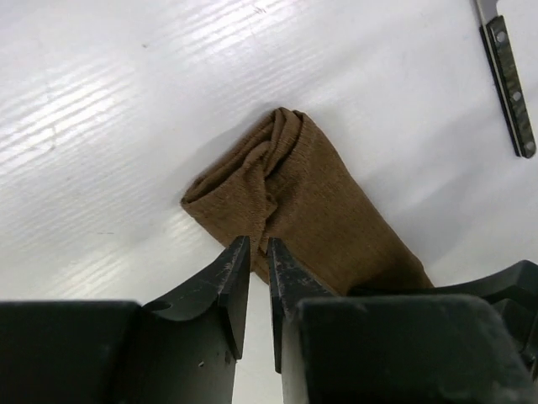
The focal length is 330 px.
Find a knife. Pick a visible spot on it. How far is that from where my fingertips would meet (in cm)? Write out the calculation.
Where the fingertips would meet: at (258, 242), depth ~ 14.9 cm
Knife: at (493, 31), depth ~ 21.2 cm
Ahead = object depth - fingertip depth = 21.2 - 14.9 = 6.3 cm
Right of the fingertips ~ 15.1 cm
Down from the fingertips ~ -13.0 cm
Straight-line distance = sqrt(ahead**2 + right**2 + down**2) = sqrt(6.3**2 + 15.1**2 + (-13.0)**2) = 20.9 cm
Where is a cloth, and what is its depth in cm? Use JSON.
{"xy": [282, 185], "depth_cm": 19.3}
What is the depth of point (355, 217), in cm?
21.6
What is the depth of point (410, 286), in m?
0.248
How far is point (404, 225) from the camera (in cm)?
25.2
